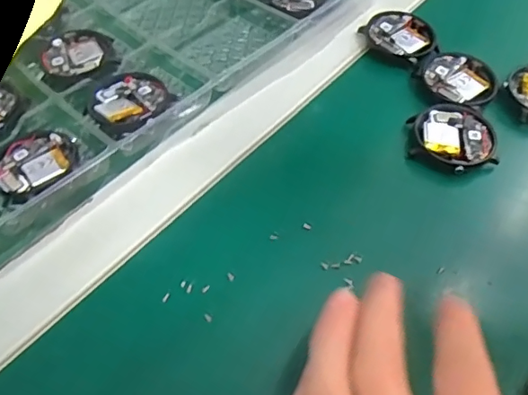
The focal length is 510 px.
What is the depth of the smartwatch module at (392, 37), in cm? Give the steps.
Edge pixels: (369, 19), (433, 50)
Real size ≈ 4.6 cm
Apparent size = √((433 − 369)² + (50 − 19)²) = 71 px
Distance from the camera = focal length × real size ÷ apparent size = 510 × 4.6 ÷ 71 = 33.0 cm
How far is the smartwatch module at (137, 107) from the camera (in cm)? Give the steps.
Edge pixels: (96, 123), (161, 80)
Real size ≈ 4.4 cm
Apparent size = √((161 − 96)² + (123 − 80)²) = 78 px
Distance from the camera = focal length × real size ÷ apparent size = 510 × 4.4 ÷ 78 = 28.8 cm
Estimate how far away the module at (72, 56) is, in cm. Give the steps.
Edge pixels: (40, 58), (112, 44)
Real size ≈ 4.6 cm
Apparent size = √((112 − 40)² + (58 − 44)²) = 73 px
Distance from the camera = focal length × real size ÷ apparent size = 510 × 4.6 ÷ 73 = 32.1 cm
